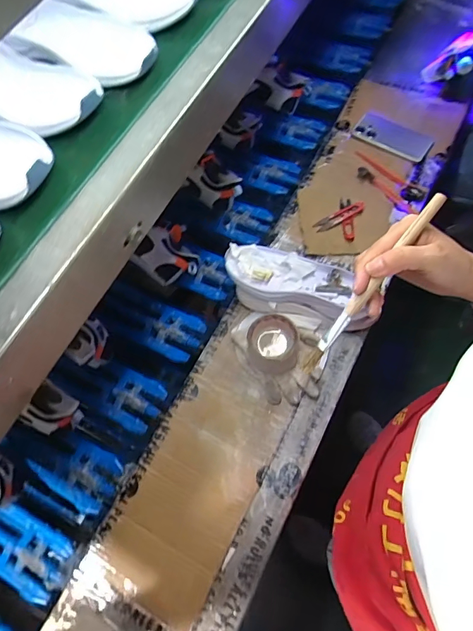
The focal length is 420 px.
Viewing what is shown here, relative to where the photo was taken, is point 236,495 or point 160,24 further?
point 236,495

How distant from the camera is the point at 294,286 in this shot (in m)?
0.688

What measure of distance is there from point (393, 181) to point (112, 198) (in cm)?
61.8

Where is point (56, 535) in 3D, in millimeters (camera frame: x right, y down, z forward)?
(-289, 353, 673)

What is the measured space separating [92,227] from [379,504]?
40.1 centimetres

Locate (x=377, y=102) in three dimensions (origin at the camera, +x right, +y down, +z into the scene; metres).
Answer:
(0.302, -0.457, 0.896)

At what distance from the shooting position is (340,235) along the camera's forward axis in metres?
0.785

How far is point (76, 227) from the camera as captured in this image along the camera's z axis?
0.384 meters

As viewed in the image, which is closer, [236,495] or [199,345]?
[236,495]

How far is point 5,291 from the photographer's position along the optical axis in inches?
14.23

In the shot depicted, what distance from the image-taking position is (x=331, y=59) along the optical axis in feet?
3.355

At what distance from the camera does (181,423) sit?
672mm

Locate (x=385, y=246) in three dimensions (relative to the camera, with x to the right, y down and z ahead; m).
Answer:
(0.132, -0.062, 0.372)

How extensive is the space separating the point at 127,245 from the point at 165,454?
0.357 m

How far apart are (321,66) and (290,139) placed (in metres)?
0.245

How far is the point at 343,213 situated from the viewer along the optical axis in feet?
2.578

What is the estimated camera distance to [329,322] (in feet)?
2.248

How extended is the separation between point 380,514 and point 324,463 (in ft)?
2.874

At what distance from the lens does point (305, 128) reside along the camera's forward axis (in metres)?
0.949

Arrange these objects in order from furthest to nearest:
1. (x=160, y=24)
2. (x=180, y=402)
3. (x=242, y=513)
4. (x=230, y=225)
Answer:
(x=230, y=225), (x=180, y=402), (x=242, y=513), (x=160, y=24)

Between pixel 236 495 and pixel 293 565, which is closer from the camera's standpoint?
pixel 236 495

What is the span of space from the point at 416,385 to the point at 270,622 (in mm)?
759

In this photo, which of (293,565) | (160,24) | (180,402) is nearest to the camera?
(160,24)
